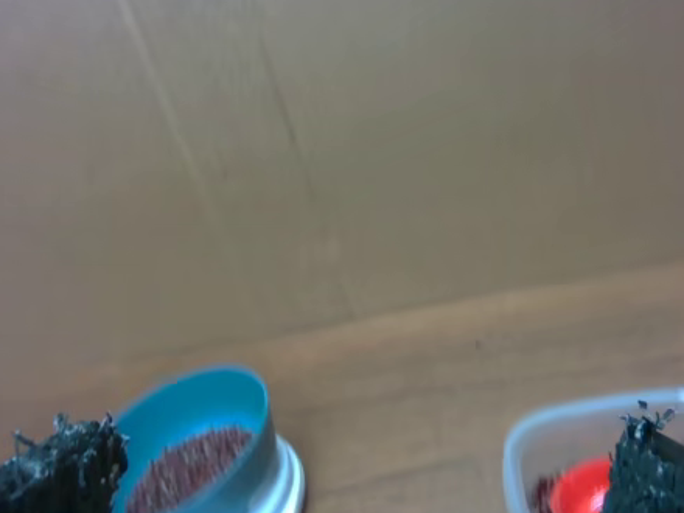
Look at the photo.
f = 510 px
What distance separates the spot at pixel (571,350) from the camera (m)? approximately 0.50 m
Tell which is farther away: the spot at pixel (457,75) or the spot at pixel (639,510). the spot at pixel (457,75)
what depth is the spot at pixel (616,361) at
Answer in m. approximately 0.47 m
If I drew a straight line from the spot at pixel (616,361) to the spot at pixel (190,423), how long would it be (m)? approximately 0.42 m
Please tell me the depth of the spot at pixel (226,467) as seen from the camera. Answer in m. approximately 0.43 m
Please give distance of the spot at pixel (639,510) from the spot at pixel (571,350). Answer in m. approximately 0.46 m
Please tell me the depth of the spot at pixel (190,423) as seen from the camera. Answer in m. approximately 0.50 m
What's the straight distance from the spot at pixel (467,61) over to the spot at pixel (226,467) (m)? approximately 0.46 m
